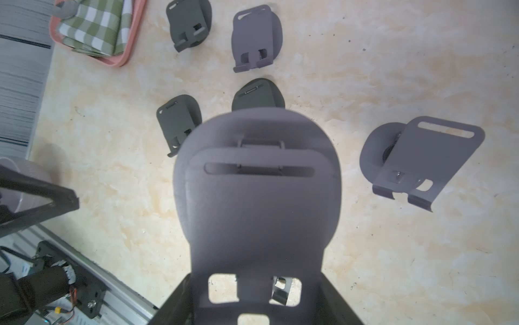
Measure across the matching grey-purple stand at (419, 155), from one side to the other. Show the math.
Real size ≈ 7.7 cm
Edge pixels: (407, 194), (431, 117)
Apparent size = √((431 - 407)² + (194 - 117)²) = 81 px
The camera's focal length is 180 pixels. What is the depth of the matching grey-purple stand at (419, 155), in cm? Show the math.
Depth = focal length × real size / apparent size = 180 × 7.7 / 81 = 17.1 cm
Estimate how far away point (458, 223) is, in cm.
22.0
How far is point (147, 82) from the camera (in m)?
0.339
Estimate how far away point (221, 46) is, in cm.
30.0
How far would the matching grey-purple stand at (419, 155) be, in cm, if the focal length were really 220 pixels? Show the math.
Depth = focal length × real size / apparent size = 220 × 7.7 / 81 = 20.9 cm
